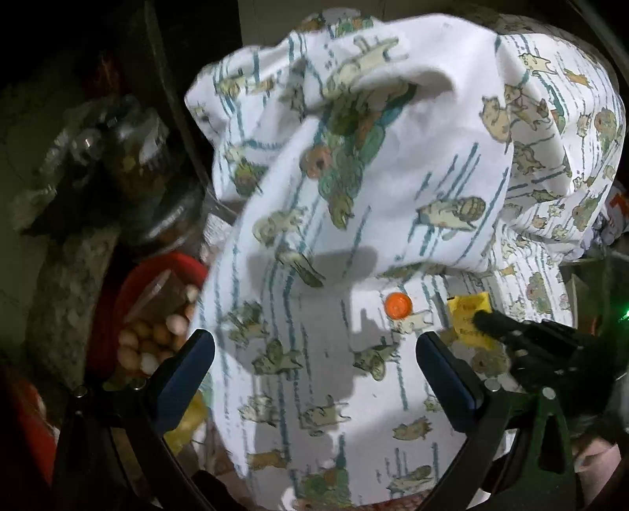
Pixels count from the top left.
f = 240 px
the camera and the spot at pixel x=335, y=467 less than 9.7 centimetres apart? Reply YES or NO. NO
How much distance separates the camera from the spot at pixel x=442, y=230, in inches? 5.4 inches
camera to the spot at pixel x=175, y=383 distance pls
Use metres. 0.069 metres
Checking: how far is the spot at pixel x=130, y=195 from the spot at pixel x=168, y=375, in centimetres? 29.8 centimetres
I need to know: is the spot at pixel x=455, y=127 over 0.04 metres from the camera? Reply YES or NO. YES
